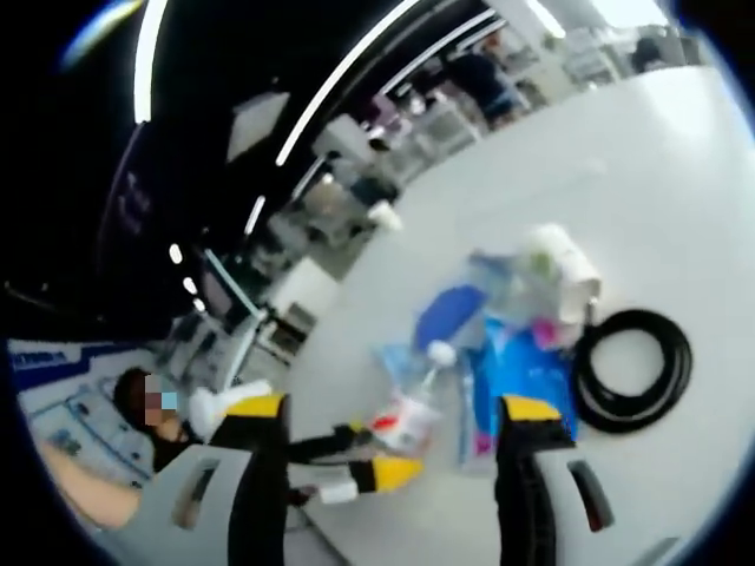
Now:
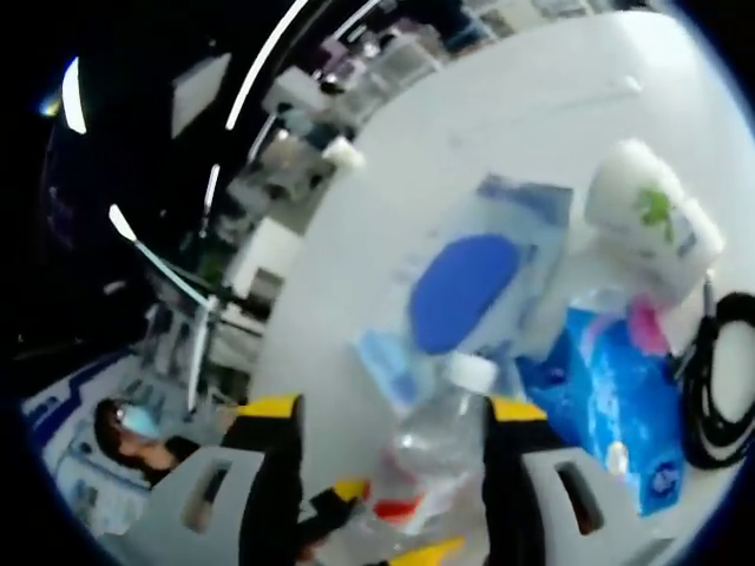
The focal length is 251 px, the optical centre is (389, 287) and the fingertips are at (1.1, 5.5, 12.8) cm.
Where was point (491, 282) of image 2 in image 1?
[462, 312]
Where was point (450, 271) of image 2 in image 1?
[442, 307]
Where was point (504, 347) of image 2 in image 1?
[463, 347]
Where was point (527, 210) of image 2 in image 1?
[493, 270]
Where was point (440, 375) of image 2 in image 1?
[427, 363]
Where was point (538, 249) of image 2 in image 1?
[492, 294]
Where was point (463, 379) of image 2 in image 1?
[433, 351]
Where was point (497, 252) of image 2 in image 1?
[469, 296]
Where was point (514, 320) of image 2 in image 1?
[471, 333]
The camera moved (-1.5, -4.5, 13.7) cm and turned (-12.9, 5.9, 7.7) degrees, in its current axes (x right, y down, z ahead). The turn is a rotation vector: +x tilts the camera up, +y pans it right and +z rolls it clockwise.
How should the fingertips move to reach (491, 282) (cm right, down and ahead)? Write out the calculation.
Same point in image 1: (462, 312)
Lens distortion: small
Corrected for the turn = (462, 312) rotated by (12.9, -5.9, -7.7) degrees = (434, 247)
Disparity in x = 434 - 491 = -57 px
Pixels from centre = 434 - 389 = 45 px
Depth = (focal length * move right - pixels from centre * move ahead) / disparity = (251 * (-1.5) - 45 * 13.7) / (-57) = (-376.5 - 616.5) / (-57) = -993 / (-57) = 17.4 cm
Right of the camera ≈ 7.5 cm
Down from the camera ≈ -0.4 cm
From the fingertips = (right, down, depth) - fingertips = (7.5, -0.4, 17.4) - (1.1, 5.5, 12.8) = (6.4, -5.9, 4.6) cm
Between the fingers? no
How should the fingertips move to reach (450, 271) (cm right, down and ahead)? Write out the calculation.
Same point in image 1: (442, 307)
Lens distortion: small
Corrected for the turn = (442, 307) rotated by (12.9, -5.9, -7.7) degrees = (414, 245)
Disparity in x = 414 - 450 = -36 px
Pixels from centre = 414 - 389 = 25 px
Depth = (focal length * move right - pixels from centre * move ahead) / disparity = (251 * (-1.5) - 25 * 13.7) / (-36) = (-376.5 - 342.5) / (-36) = -719 / (-36) = 20.0 cm
Right of the camera = (x - centre x) * depth / focal length = (450 - 389) * 20.0 / 251 = 4.9 cm
Down from the camera = (y - centre y) * depth / focal length = (271 - 287) * 20.0 / 251 = -1.3 cm
From the fingertips = (right, down, depth) - fingertips = (4.9, -1.3, 20.0) - (1.1, 5.5, 12.8) = (3.8, -6.8, 7.2) cm
Between the fingers? no
